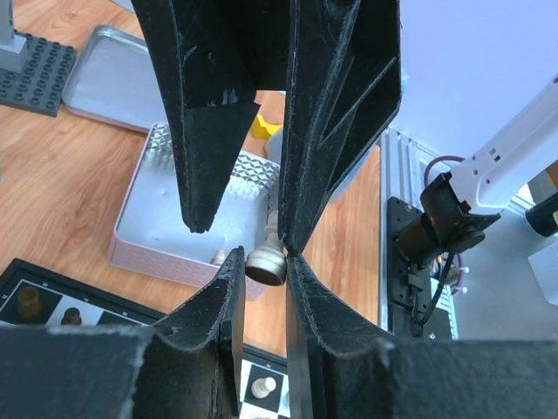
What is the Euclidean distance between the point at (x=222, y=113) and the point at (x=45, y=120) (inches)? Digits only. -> 14.9
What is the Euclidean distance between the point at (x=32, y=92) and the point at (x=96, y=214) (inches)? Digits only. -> 6.9
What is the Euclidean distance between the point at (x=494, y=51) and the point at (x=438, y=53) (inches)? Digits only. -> 3.6
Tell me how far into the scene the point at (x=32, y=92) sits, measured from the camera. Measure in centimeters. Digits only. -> 43.3
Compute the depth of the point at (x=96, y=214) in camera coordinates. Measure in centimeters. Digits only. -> 39.4
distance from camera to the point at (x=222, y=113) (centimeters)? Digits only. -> 15.2
